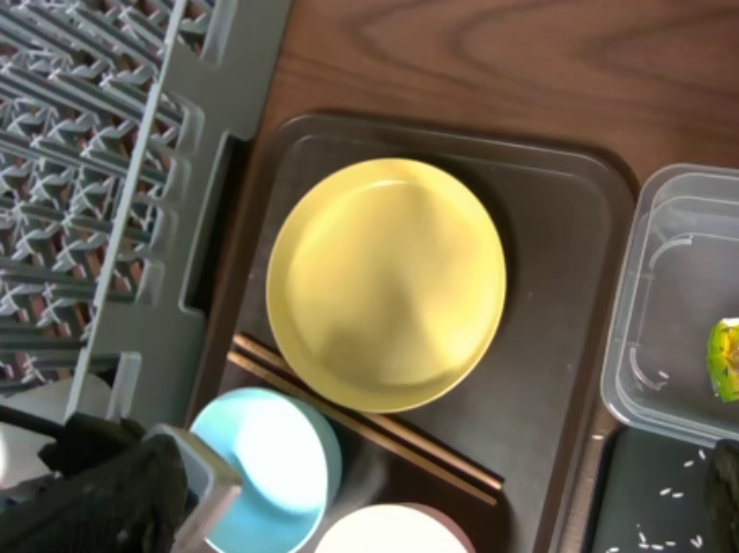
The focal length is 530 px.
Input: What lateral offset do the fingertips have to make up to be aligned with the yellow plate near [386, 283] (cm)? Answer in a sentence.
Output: The off-center distance of the yellow plate near [386, 283] from the gripper centerline is 4.1cm to the left.
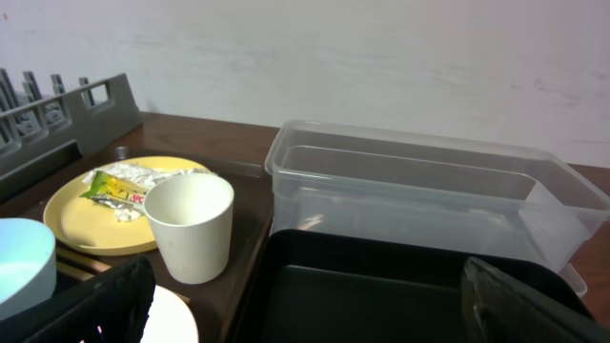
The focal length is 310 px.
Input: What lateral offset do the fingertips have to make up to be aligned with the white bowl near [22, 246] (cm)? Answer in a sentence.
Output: The off-center distance of the white bowl near [22, 246] from the gripper centerline is 25.8cm to the left.
